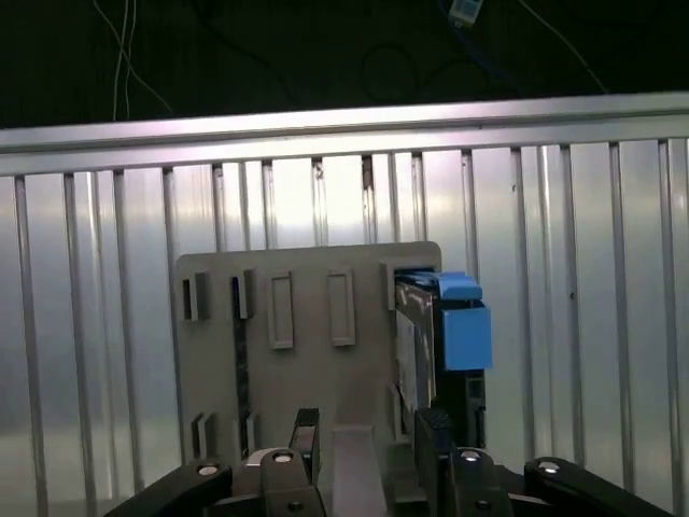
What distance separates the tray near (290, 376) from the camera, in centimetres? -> 32.8 cm
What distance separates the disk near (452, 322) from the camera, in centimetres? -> 17.9 cm
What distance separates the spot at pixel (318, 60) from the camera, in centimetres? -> 113.3 cm
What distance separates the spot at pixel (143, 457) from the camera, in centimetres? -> 33.9 cm
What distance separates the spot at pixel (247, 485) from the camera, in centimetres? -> 10.9 cm
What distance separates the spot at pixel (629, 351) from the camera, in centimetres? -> 33.6 cm
